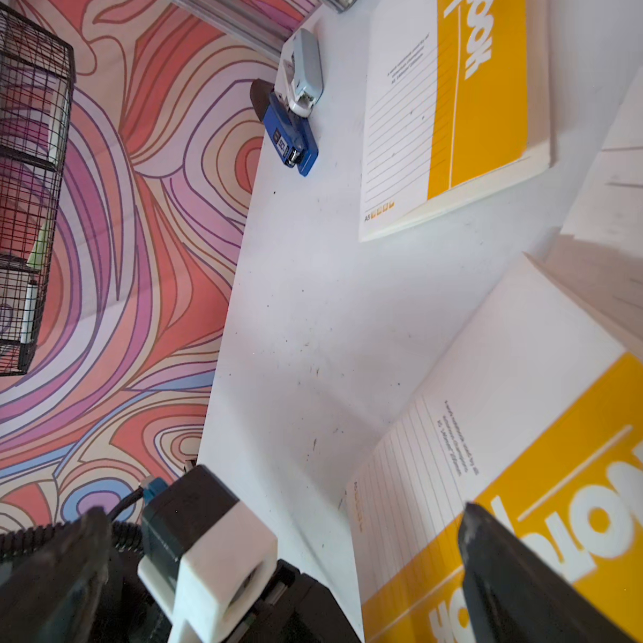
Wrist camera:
Could you estimate how far the cover at pixel [597, 473] is from the camera (cm)? Round it. Tell me briefly.
=> 11cm from the camera.
The cover at pixel [597, 473], relative to the gripper: left side or right side? Tell me briefly.
=> Right, judging by the image.
